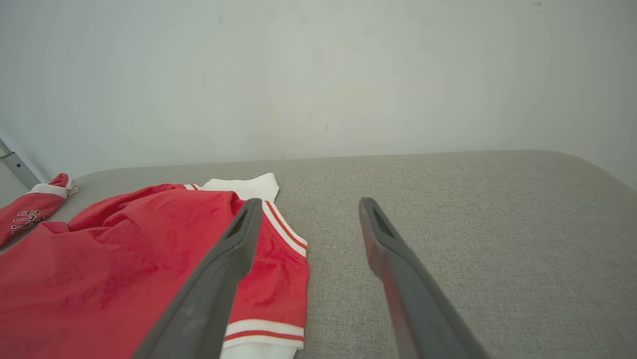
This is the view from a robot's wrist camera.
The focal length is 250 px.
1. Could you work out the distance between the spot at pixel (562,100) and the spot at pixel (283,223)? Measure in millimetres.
563
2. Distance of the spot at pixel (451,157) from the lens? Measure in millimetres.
375
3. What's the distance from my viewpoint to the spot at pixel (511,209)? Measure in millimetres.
261
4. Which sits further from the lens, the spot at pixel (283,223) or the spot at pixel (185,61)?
spot at pixel (185,61)
